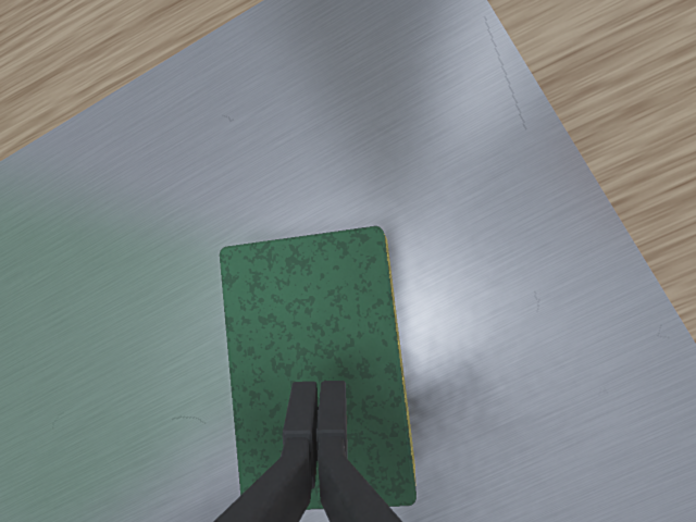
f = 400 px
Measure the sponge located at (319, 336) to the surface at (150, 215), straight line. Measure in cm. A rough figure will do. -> 11 cm
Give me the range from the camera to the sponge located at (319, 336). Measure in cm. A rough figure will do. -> 14 cm
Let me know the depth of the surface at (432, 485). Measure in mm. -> 160 mm
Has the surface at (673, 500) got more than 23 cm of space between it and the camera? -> no
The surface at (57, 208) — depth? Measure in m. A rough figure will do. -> 0.19 m
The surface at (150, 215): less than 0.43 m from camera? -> yes
